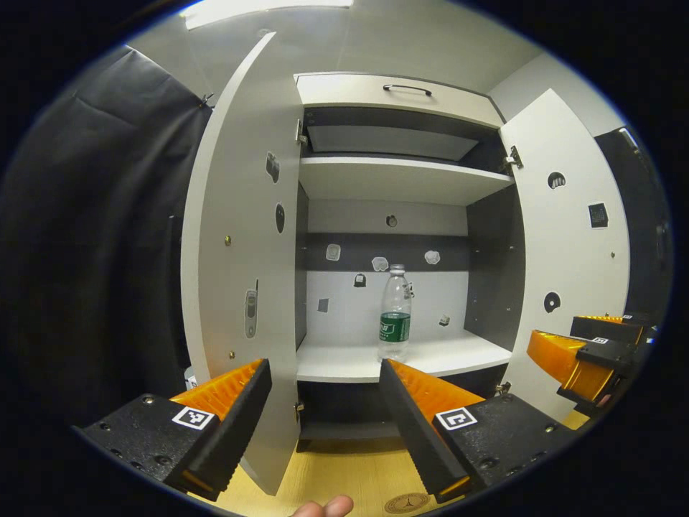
the point at (305,420) to the point at (276,257) depth separation ... 14.2 centimeters
camera range to the bottle ... 40.3 centimeters
